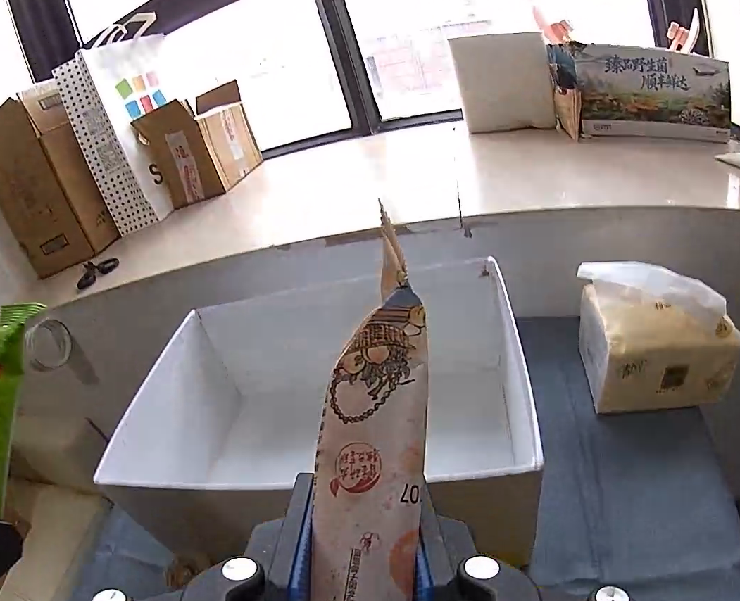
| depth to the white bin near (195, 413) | 37 centimetres |
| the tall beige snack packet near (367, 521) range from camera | 8 centimetres |
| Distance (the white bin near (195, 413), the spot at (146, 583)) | 17 centimetres |
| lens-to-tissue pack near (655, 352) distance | 28 centimetres |
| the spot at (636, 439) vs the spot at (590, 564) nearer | the spot at (590, 564) |
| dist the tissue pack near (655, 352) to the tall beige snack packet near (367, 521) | 30 centimetres |
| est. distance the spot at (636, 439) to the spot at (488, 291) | 18 centimetres |
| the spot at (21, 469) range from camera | 77 centimetres |
